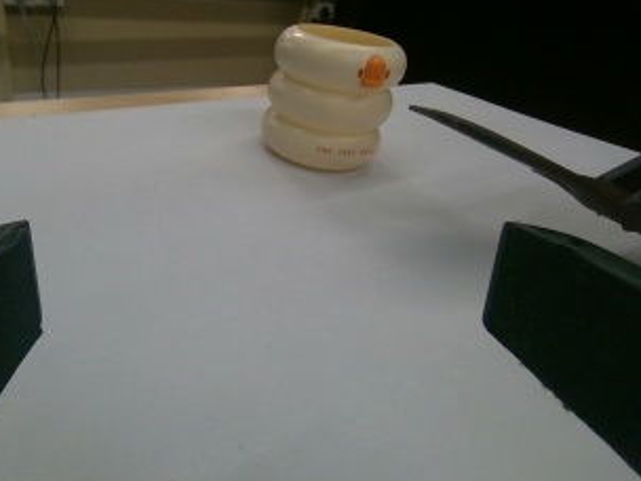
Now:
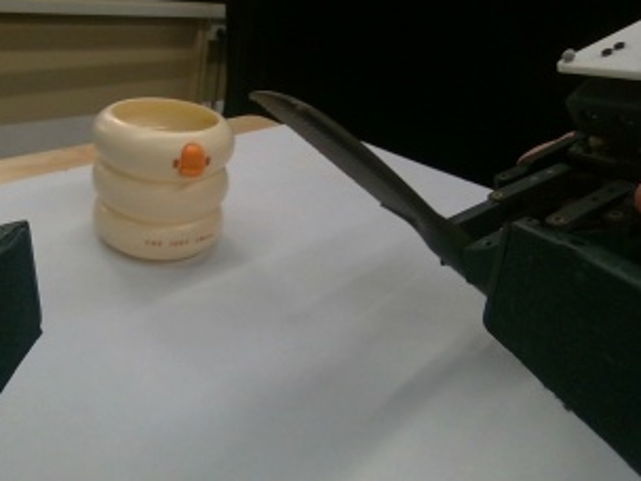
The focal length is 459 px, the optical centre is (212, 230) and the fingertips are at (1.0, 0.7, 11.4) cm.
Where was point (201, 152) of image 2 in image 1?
[383, 65]
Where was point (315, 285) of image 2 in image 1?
[468, 205]
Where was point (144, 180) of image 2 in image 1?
[323, 89]
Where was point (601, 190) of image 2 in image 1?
out of view
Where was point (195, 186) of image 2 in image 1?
[366, 101]
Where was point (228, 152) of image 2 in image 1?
[400, 74]
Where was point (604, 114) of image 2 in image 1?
out of view
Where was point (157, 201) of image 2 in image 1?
[332, 110]
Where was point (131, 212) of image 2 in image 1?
[305, 120]
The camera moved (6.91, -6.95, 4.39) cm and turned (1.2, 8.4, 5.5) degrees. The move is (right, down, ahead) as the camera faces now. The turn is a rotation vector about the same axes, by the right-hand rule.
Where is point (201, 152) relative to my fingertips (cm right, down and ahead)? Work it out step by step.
Match in image 1: (383, 65)
Lens distortion: small
Corrected for the turn = (383, 65) rotated by (-1.2, -8.4, -5.5) degrees = (294, 70)
Disparity in x = 294 - 201 = 93 px
Pixels from centre = 294 - 212 = 82 px
Depth = (focal length * move right - pixels from centre * move ahead) / disparity = (459 * 6.91 - 82 * 4.39) / 93 = (3171.69 - 359.98) / 93 = 2811.71 / 93 = 30.2 cm
Right of the camera = (x - centre x) * depth / focal length = (201 - 212) * 30.2 / 459 = -0.7 cm
Down from the camera = (y - centre y) * depth / focal length = (152 - 230) * 30.2 / 459 = -5.1 cm
From the fingertips = (right, down, depth) - fingertips = (-0.7, -5.1, 30.2) - (1.0, 0.7, 11.4) = (-1.7, -5.8, 18.8) cm
Between the fingers? no
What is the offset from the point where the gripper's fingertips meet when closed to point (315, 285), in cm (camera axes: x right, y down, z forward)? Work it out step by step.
Match in image 1: (468, 205)
Lens distortion: small
Corrected for the turn = (468, 205) rotated by (-1.2, -8.4, -5.5) degrees = (383, 196)
Disparity in y = 196 - 285 = -89 px
Pixels from centre = 196 - 230 = -34 px
Depth = (focal length * move down - pixels from centre * move ahead) / disparity = (459 * (-6.95) - (-34) * 4.39) / (-89) = (-3190.05 - (-149.26)) / (-89) = -3040.79 / (-89) = 34.2 cm
Right of the camera = (x - centre x) * depth / focal length = (315 - 212) * 34.2 / 459 = 7.7 cm
Down from the camera = (y - centre y) * depth / focal length = (285 - 230) * 34.2 / 459 = 4.1 cm
From the fingertips = (right, down, depth) - fingertips = (7.7, 4.1, 34.2) - (1.0, 0.7, 11.4) = (6.7, 3.4, 22.8) cm
Between the fingers? no
